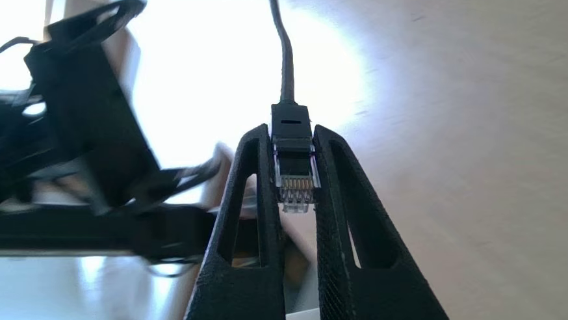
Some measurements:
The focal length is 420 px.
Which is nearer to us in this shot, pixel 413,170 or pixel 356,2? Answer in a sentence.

Pixel 413,170 is closest.

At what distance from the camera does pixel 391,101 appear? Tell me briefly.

392 millimetres from the camera.

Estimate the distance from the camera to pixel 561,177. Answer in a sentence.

I'd estimate 277 millimetres.

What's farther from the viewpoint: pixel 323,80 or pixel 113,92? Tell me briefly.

Pixel 323,80, I'd say.

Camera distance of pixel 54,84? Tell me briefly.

Estimated at 261 millimetres.

